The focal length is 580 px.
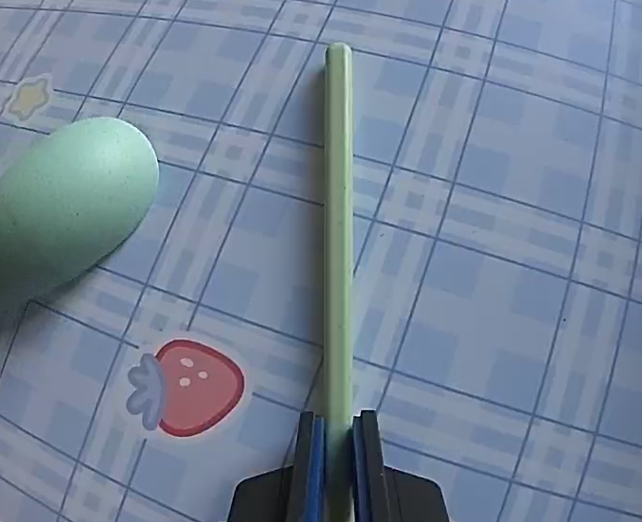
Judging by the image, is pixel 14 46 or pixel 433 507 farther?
pixel 14 46

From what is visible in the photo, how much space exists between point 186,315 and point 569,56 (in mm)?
133

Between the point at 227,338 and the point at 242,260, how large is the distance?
0.068 feet

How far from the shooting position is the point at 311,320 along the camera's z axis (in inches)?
5.58

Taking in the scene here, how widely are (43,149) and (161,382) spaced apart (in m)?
0.070

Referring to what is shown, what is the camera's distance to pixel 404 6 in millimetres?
170

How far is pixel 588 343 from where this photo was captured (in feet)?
0.425

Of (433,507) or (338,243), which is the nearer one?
(433,507)

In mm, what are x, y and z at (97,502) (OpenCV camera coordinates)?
(-58, 62, 134)

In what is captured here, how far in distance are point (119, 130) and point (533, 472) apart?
0.453ft

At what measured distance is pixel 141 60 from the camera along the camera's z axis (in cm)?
17.8

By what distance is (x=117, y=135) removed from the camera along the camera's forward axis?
0.492 ft

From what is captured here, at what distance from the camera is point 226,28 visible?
17.6cm

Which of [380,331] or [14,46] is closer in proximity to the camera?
[380,331]

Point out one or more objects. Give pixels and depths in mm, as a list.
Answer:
- round table (527, 216): 142 mm
- pale green chopstick (335, 216): 144 mm

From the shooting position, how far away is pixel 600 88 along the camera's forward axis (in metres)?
0.151

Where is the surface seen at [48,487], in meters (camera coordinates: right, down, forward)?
(-0.074, 0.061, 0.137)

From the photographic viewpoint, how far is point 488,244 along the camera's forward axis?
0.464ft
